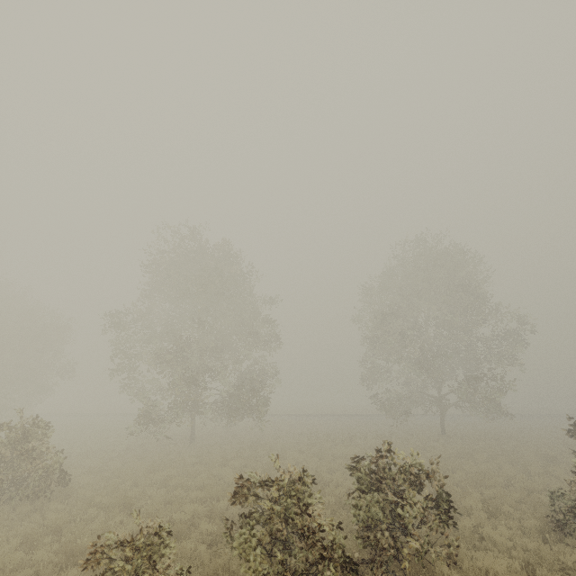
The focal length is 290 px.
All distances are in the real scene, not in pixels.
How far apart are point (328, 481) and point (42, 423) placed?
13.1 m

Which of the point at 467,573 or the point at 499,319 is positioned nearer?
the point at 467,573

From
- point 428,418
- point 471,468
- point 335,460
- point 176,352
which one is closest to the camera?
point 471,468

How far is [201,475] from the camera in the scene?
1417cm

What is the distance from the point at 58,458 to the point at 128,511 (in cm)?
391

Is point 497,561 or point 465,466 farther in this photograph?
point 465,466

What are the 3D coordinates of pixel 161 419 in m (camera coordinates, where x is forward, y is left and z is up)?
(18.80, 8.25, -8.61)

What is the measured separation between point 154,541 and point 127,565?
0.63m

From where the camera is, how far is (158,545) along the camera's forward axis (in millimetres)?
5805

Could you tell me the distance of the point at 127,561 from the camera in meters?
5.30

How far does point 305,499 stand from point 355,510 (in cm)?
121

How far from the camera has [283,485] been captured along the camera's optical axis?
6457mm

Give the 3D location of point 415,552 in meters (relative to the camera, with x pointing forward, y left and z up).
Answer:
(7.64, -3.38, -7.01)

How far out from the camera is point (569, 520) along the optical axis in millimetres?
8594

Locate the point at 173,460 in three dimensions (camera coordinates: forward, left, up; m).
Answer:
(17.77, 7.08, -10.63)

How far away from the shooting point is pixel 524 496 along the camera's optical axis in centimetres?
1266

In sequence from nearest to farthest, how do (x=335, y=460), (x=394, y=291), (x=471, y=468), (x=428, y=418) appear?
(x=471, y=468)
(x=335, y=460)
(x=394, y=291)
(x=428, y=418)

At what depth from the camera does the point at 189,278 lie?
79.6ft

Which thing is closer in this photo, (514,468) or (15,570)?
(15,570)

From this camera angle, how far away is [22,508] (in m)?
10.4

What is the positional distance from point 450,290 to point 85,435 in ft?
114

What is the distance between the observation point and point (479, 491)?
12859mm
